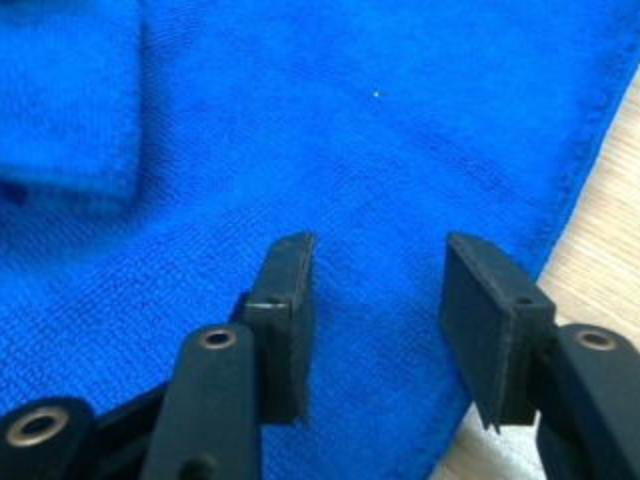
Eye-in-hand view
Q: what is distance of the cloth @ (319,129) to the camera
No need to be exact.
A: Roughly 13 cm.
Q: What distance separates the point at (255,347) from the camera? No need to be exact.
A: About 7 cm from the camera.
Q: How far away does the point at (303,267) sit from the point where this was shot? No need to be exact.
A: Its depth is about 8 cm.
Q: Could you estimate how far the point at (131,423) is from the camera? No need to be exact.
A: 6 cm.
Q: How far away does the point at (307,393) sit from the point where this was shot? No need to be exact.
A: The depth is 8 cm.
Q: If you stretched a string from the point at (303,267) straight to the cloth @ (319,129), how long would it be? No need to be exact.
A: 6 cm or so.
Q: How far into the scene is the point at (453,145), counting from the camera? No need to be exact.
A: 12 cm from the camera.
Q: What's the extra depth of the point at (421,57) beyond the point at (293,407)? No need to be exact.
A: Approximately 8 cm.
